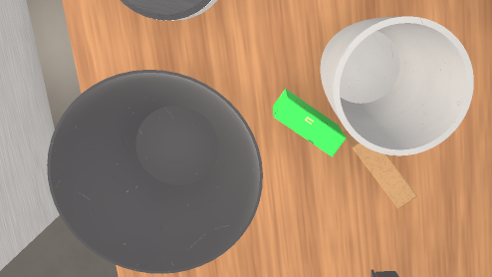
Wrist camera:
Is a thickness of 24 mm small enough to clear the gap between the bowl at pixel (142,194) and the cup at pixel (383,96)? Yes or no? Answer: Yes.
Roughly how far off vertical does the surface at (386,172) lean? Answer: 90 deg.
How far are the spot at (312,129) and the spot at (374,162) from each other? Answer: 50 mm.
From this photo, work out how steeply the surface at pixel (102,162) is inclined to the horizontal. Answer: 60 deg.
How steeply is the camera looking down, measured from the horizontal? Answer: 74 deg.
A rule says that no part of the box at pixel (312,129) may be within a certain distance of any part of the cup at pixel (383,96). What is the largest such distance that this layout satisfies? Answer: 12 mm.
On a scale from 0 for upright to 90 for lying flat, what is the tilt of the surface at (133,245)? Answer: 21 deg.
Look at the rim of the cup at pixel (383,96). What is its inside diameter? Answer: 68 mm.
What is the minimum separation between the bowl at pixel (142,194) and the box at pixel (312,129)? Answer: 22 mm.
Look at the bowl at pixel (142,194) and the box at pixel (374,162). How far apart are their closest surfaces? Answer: 67 mm.
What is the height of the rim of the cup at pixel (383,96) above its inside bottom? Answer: 108 mm.
